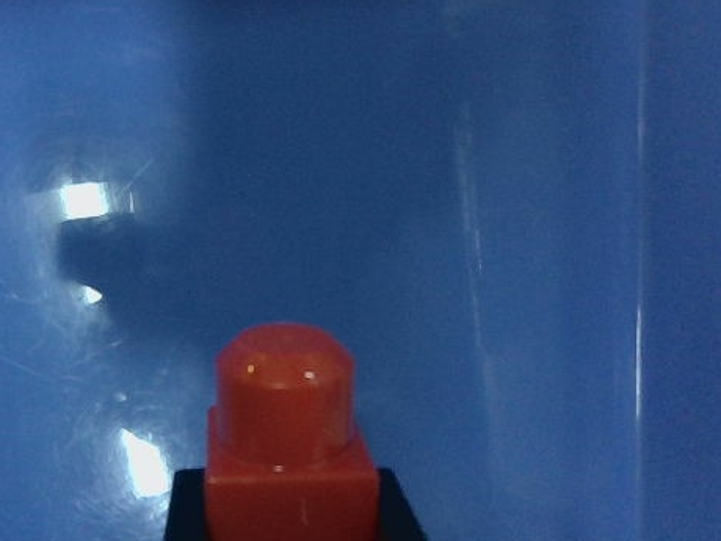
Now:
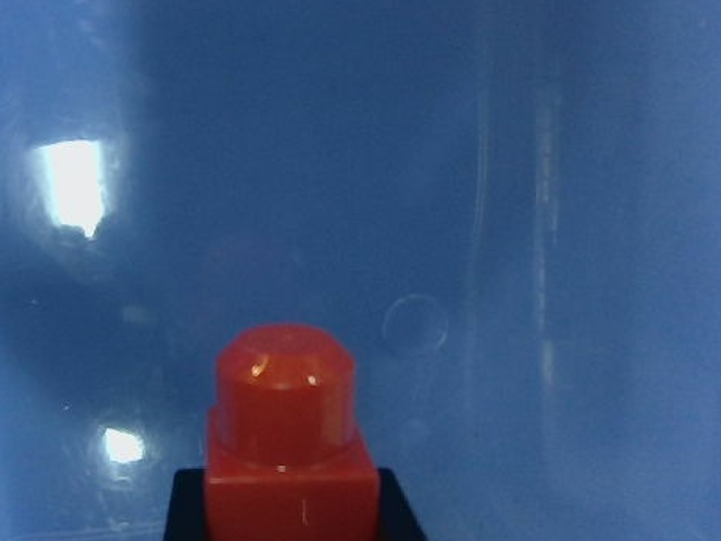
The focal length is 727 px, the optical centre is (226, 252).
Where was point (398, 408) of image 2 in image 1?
hidden
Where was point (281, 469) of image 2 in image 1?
moved
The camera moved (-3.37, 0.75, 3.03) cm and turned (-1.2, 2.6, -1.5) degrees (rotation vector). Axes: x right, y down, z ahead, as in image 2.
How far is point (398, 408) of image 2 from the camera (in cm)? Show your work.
Same point in image 1: hidden, so can't triangulate
Estimated depth ≈ 18.2 cm
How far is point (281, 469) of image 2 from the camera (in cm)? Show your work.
Same point in image 1: it moved, so can't triangulate
Estimated depth ≈ 12.8 cm
